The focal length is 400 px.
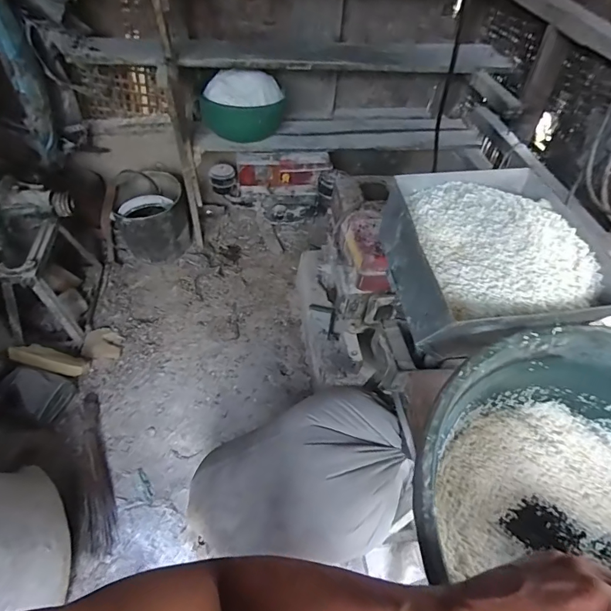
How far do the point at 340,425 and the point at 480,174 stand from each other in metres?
0.62

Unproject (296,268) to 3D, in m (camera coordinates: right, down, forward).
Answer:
(-0.050, -0.188, 2.054)

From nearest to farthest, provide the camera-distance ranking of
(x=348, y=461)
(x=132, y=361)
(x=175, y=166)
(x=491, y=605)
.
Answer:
(x=491, y=605), (x=348, y=461), (x=132, y=361), (x=175, y=166)

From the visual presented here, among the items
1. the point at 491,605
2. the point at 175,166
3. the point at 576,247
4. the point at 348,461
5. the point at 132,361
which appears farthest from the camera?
the point at 175,166

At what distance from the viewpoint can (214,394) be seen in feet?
5.23

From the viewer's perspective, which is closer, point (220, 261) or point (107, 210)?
point (107, 210)

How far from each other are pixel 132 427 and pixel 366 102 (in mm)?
2034

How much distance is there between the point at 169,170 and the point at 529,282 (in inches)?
77.49

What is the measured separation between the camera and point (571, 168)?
1.40 metres

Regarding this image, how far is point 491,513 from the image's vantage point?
528mm

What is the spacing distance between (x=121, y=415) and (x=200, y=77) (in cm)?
147.6

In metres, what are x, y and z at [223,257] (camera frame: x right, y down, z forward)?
(-0.451, -0.258, 2.126)

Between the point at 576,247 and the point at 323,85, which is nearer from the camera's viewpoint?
the point at 576,247

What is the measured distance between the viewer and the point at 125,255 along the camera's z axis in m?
2.05

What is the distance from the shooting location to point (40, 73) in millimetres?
1565

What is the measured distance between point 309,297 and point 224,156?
0.82 meters

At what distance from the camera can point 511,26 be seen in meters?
1.74

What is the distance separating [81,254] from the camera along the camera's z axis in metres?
1.83

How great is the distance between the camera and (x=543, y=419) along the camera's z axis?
0.56m

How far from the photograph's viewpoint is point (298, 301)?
6.246 feet

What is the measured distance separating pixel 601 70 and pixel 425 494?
147.8 centimetres

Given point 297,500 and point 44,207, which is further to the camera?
point 44,207

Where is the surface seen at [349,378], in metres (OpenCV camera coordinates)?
(0.161, 0.274, 1.495)
